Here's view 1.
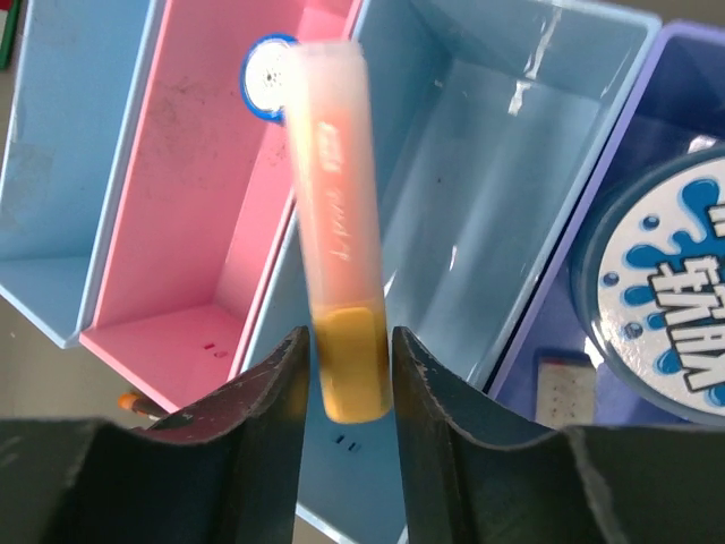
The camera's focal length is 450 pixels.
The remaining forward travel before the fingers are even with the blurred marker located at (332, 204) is 1.2 centimeters.
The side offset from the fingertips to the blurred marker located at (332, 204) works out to 0.4 centimeters to the left.
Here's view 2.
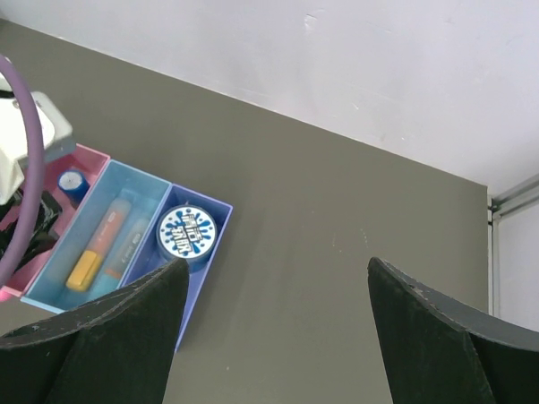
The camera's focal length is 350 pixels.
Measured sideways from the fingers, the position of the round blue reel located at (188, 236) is 10.2 centimeters to the left.
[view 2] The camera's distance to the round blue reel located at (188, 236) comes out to 37.8 centimeters.
